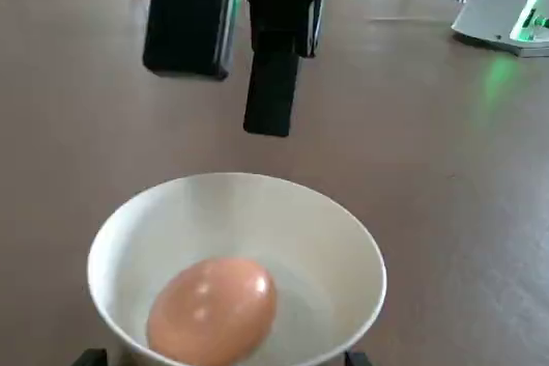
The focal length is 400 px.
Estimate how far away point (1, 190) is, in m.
0.270
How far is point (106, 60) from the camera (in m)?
0.499
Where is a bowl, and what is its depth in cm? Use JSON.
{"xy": [315, 272], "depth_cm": 20.3}
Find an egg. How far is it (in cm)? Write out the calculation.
Position in the image: (213, 312)
Opposite edges: (158, 294), (271, 327)
Size in pixels = sqrt((271 - 158)**2 + (327 - 294)**2) = 118 px
Real size ~ 5.2 cm
Distance = focal length * real size / size in pixels = 400 * 5.2 / 118 = 17.6 cm
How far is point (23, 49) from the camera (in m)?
0.516
